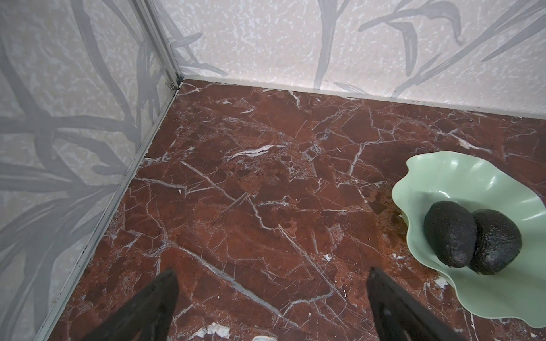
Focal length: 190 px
Operator: how far left or right do the fingers have to go to be in line with the pale green fruit bowl at (428,165)
Robot: Right 27.3 cm
Operator: In the direction the gripper is pointing, how far off is the pale green fruit bowl at (428,165)?
Robot: Approx. 23.3 cm
